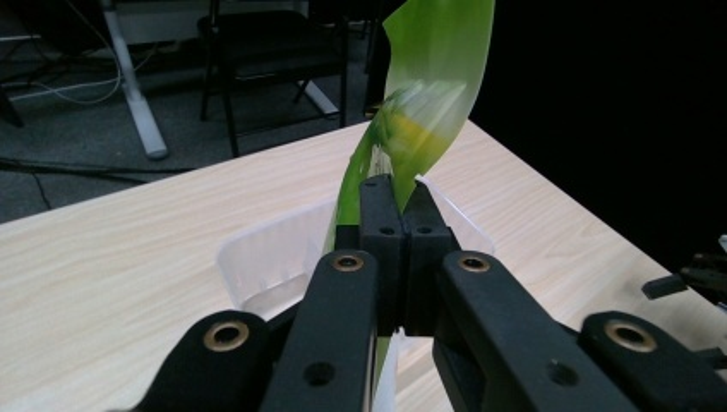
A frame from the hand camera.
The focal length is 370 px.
**Question:** Find the real distance, not the image one, between the spot at pixel (64, 282) and the spot at pixel (187, 19). A rough figure will do.
**Answer:** 56 inches

**Question:** Would the spot at pixel (57, 344) be more than 30 inches from the camera in this shot? (yes/no)
**Answer:** no

**Question:** I'd like to know the distance between the spot at pixel (57, 344) and the spot at pixel (160, 327). A rough figure will do.
**Answer:** 3 inches

**Question:** How far is the spot at pixel (139, 217) from where the picture was taken? A rough figure will do.
**Answer:** 17 inches

**Question:** Given the spot at pixel (64, 282) and the spot at pixel (242, 124), return the one closer to the camera.
**Answer:** the spot at pixel (64, 282)

**Question:** Let me know the depth of the spot at pixel (534, 177). A rough figure will do.
**Answer:** 23 inches

